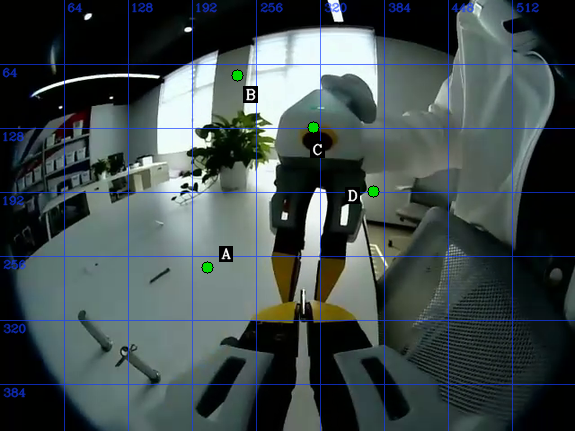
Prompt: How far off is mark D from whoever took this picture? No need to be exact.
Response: Around 228 cm.

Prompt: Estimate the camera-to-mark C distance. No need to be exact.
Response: Around 12 cm.

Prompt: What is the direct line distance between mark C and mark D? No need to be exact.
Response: Roughly 236 cm.

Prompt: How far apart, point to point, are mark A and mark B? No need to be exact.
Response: The distance is about 296 cm.

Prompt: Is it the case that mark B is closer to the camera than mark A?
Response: No

